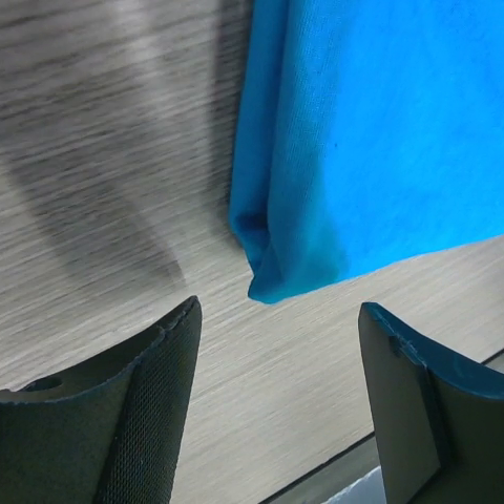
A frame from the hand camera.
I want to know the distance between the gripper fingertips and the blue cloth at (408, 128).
7.6 centimetres.
